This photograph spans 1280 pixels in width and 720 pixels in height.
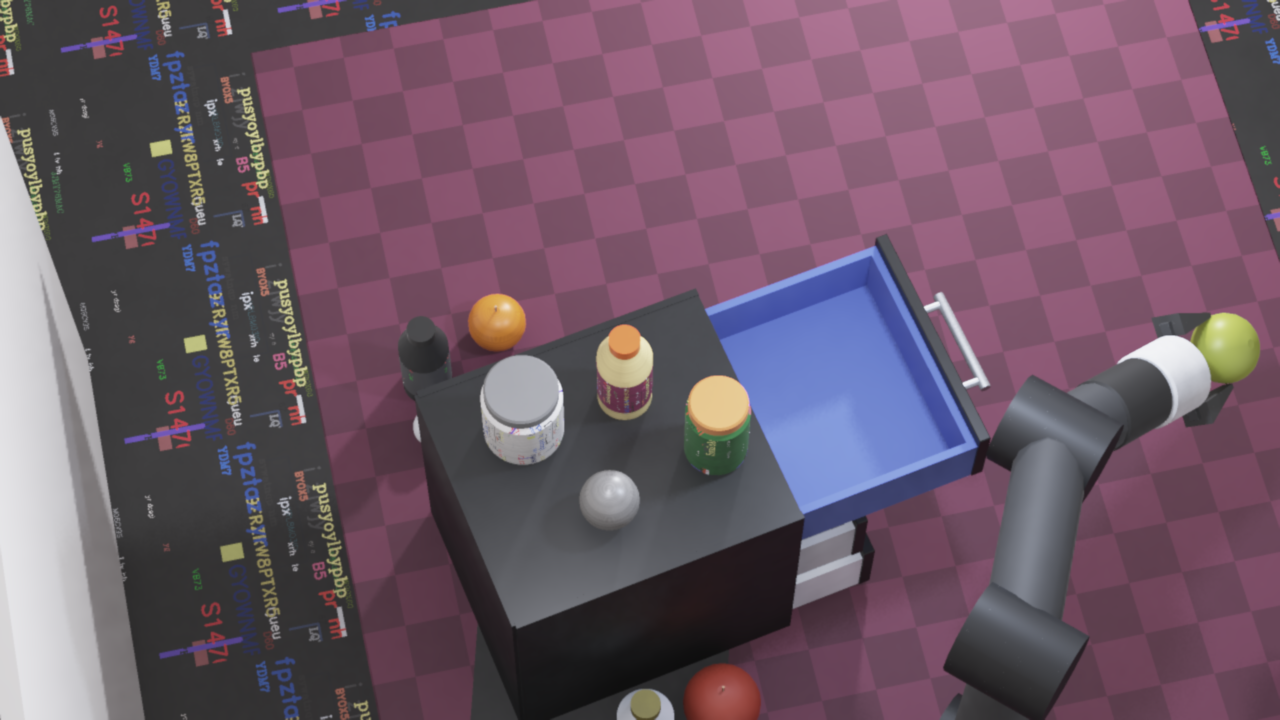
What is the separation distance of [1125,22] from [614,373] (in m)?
0.930

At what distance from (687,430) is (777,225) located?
55.1 cm

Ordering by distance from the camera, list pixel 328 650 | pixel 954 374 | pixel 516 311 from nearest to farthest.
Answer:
pixel 954 374 < pixel 516 311 < pixel 328 650

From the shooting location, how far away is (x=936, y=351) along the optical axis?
3028mm

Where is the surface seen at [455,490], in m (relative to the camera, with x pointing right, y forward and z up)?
(-0.176, 2.951, -0.124)

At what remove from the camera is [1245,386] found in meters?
3.319

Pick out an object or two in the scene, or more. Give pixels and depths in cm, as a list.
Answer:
- bottle (423, 355): 321.6 cm
- jar (522, 410): 288.4 cm

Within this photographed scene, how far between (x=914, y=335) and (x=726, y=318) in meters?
0.188

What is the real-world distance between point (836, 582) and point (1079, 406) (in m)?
0.388

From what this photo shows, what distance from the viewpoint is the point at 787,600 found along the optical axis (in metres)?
3.126

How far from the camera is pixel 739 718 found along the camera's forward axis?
121.64 inches

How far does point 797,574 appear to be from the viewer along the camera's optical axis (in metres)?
3.112

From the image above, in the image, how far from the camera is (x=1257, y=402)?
331.1 centimetres

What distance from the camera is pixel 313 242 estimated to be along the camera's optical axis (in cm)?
339.0

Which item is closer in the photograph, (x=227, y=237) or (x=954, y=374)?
(x=954, y=374)

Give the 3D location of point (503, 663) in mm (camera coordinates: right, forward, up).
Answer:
(-136, 3089, -303)

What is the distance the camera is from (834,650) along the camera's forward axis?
10.454 ft

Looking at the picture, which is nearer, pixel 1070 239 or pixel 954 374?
pixel 954 374
